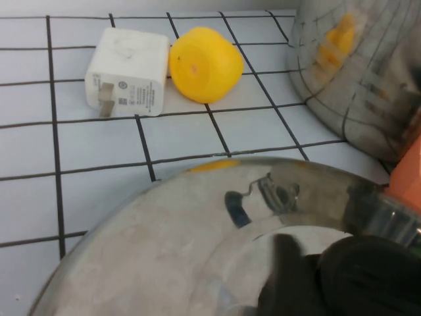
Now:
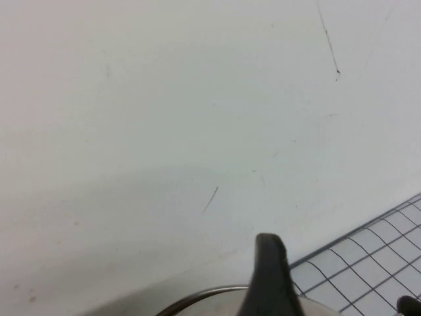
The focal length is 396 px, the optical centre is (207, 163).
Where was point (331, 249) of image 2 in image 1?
out of view
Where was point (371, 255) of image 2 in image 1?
out of view
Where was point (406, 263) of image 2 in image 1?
out of view
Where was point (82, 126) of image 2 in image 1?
out of view
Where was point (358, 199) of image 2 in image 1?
out of view
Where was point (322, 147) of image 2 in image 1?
out of view
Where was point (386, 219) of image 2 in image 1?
out of view
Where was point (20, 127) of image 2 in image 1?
out of view
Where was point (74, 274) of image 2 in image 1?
out of view
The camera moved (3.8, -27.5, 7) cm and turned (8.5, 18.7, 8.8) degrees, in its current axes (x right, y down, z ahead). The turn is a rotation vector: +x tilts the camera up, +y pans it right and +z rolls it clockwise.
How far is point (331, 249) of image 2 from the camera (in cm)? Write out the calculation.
Match in image 1: out of view, so can't triangulate
Depth by eye: about 51.9 cm
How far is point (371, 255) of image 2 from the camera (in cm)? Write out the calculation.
Match in image 1: out of view, so can't triangulate
Depth by eye: about 52.4 cm
